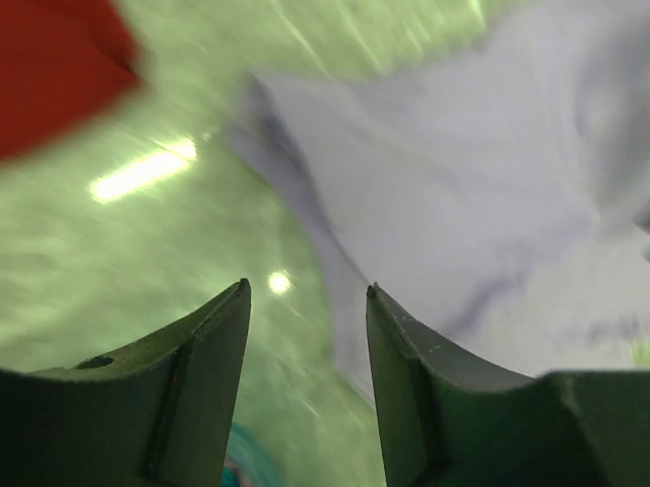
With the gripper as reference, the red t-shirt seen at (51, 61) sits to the left.
